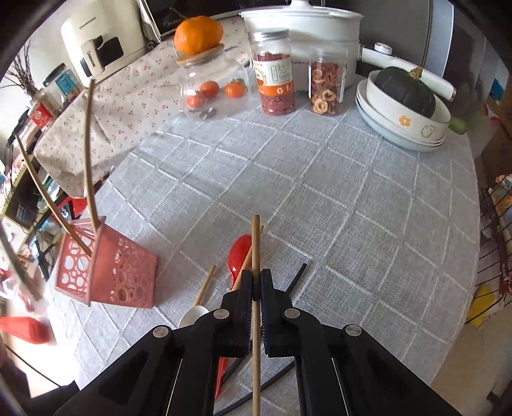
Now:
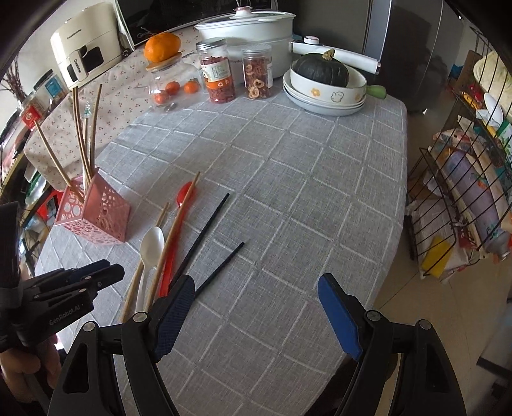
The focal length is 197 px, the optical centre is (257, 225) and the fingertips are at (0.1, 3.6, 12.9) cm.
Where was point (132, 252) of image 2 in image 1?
[164, 323]
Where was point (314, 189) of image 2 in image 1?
[406, 260]
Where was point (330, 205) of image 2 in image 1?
[419, 281]
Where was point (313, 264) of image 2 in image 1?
[394, 354]
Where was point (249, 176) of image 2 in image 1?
[331, 237]
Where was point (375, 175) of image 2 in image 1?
[458, 237]
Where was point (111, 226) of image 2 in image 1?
[133, 294]
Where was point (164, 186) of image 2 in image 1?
[208, 236]
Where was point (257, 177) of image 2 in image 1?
[342, 239]
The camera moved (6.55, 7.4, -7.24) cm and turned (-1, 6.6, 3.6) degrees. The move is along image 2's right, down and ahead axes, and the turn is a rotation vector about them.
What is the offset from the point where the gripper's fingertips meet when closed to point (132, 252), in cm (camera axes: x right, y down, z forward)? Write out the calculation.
Match in image 1: (164, 323)
Lens distortion: too large to triangulate
Estimated depth ~ 24.3 cm
Right of the camera ~ -18.2 cm
Down from the camera ~ 3.9 cm
From the fingertips = (right, down, depth) - fingertips = (-18.2, 3.9, 24.3) - (0.1, 3.6, 12.9) = (-18.3, 0.3, 11.4) cm
Would closing now pinch that exact spot? no
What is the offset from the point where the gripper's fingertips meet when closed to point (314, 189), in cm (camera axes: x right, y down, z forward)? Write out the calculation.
Match in image 1: (406, 260)
Lens distortion: too large to triangulate
Estimated depth ~ 25.7 cm
Right of the camera ~ 7.7 cm
Down from the camera ~ -4.8 cm
From the fingertips = (right, down, depth) - fingertips = (7.7, -4.8, 25.7) - (0.1, 3.6, 12.9) = (7.6, -8.4, 12.8) cm
Would closing now pinch that exact spot? no
